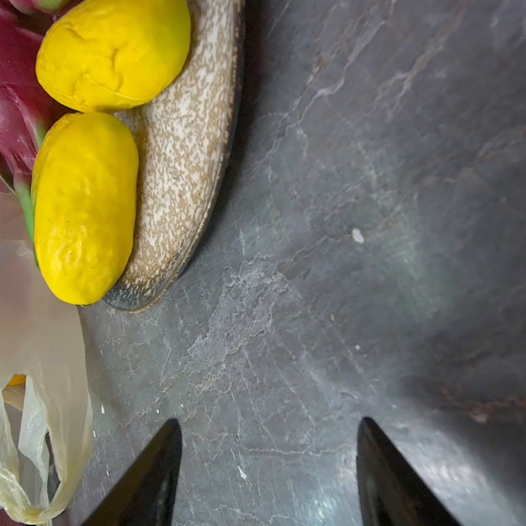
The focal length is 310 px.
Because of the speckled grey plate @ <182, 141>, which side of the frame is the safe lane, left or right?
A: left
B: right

B

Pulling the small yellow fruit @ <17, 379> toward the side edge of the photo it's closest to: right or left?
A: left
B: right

A

